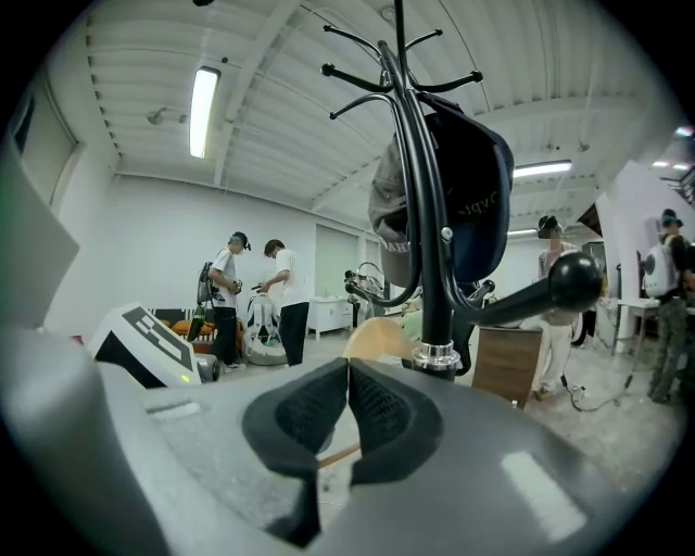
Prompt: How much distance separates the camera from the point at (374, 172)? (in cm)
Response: 221.1 centimeters

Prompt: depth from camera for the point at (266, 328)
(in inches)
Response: 93.1 inches

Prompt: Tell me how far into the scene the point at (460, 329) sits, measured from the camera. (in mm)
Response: 1141 millimeters

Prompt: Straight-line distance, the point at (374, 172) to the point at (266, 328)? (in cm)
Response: 292.6 centimeters

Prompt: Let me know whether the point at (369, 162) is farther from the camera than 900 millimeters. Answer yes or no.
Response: yes

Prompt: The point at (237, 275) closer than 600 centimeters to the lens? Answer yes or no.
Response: yes

